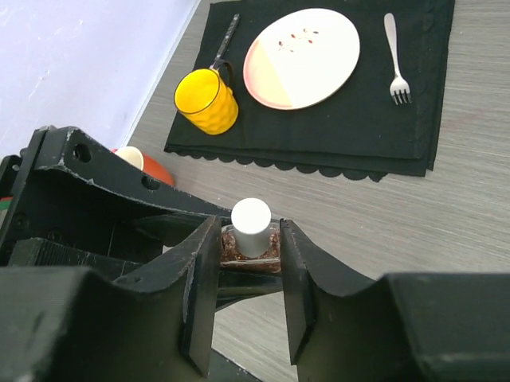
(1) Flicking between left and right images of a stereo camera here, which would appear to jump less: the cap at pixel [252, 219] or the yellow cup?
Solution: the yellow cup
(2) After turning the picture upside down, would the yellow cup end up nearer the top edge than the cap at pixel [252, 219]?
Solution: no
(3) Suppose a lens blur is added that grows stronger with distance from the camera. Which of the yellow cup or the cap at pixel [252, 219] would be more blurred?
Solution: the yellow cup
